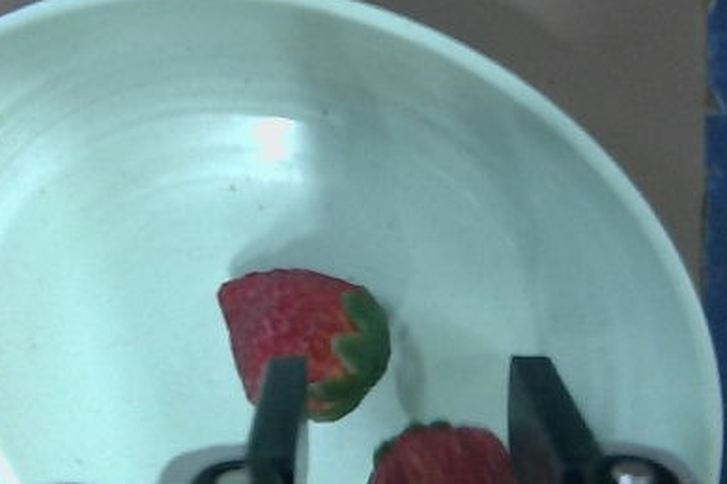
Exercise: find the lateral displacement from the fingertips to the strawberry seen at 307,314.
left: 20mm

